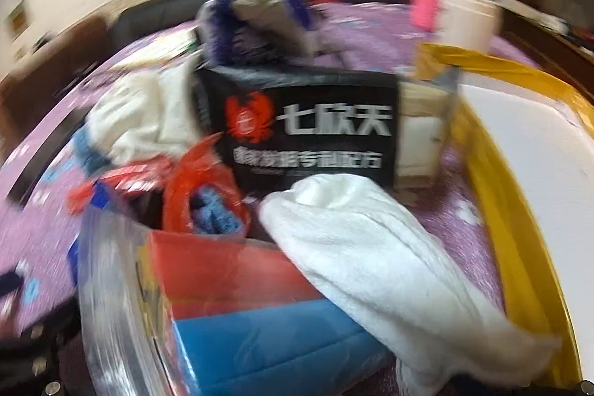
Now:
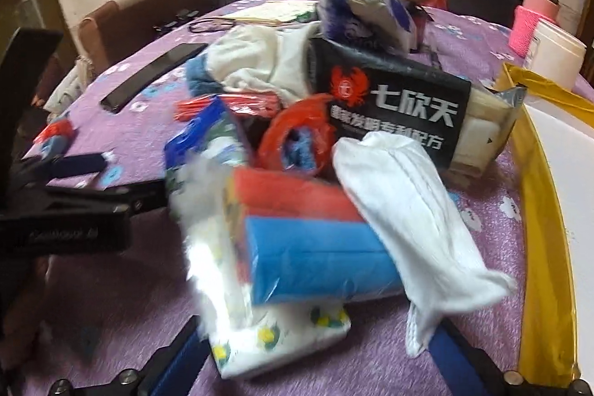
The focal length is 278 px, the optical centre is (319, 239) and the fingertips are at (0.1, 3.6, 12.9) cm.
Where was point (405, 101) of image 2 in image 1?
[322, 118]
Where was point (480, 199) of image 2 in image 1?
[432, 211]
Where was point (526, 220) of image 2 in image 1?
[486, 218]
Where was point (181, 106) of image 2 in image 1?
[71, 197]
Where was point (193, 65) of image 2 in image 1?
[79, 139]
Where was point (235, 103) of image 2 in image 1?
[123, 182]
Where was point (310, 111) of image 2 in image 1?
[201, 164]
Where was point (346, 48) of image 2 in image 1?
[238, 72]
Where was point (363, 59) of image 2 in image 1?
[260, 79]
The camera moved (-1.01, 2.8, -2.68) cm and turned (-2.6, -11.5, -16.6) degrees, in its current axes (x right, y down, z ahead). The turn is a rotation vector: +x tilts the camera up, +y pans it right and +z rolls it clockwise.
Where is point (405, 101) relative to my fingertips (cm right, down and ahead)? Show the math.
Match in image 1: (322, 118)
Lens distortion: too large to triangulate
Estimated depth ≈ 12.6 cm
Right of the camera ≈ 4.5 cm
Down from the camera ≈ -7.2 cm
Offset = (right, down, depth) − fingertips = (4.5, -7.2, 12.6) − (0.1, 3.6, 12.9) = (4.4, -10.8, -0.3) cm
Would closing now pinch that exact spot? no
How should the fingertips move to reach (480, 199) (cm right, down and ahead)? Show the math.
Match in image 1: (432, 211)
Lens distortion: too large to triangulate
Estimated depth ≈ 15.5 cm
Right of the camera ≈ 10.4 cm
Down from the camera ≈ -2.6 cm
Offset = (right, down, depth) − fingertips = (10.4, -2.6, 15.5) − (0.1, 3.6, 12.9) = (10.3, -6.2, 2.6) cm
Would closing now pinch that exact spot? no
